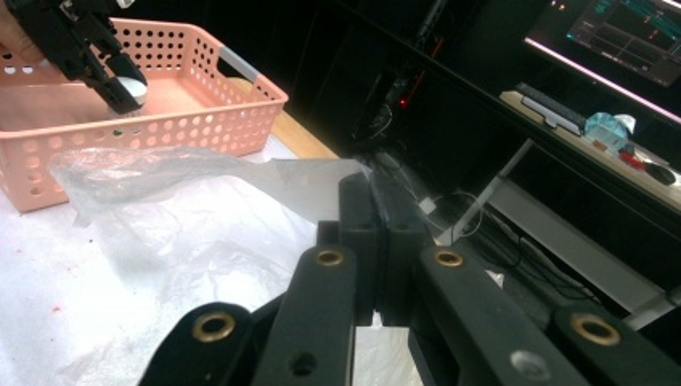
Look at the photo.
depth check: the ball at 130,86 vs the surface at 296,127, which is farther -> surface at 296,127
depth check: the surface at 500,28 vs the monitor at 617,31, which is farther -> surface at 500,28
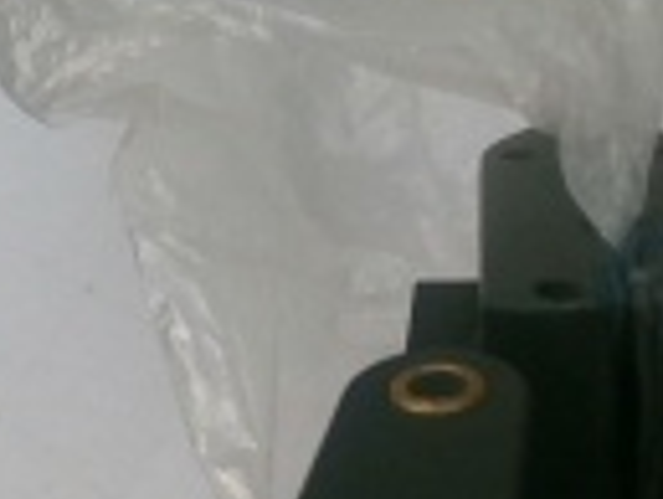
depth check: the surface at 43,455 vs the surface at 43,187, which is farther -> surface at 43,187
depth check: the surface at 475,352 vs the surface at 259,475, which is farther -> surface at 259,475
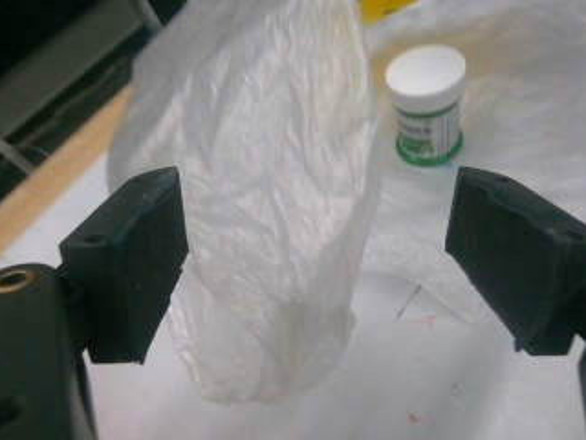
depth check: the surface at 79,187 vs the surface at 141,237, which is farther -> surface at 79,187
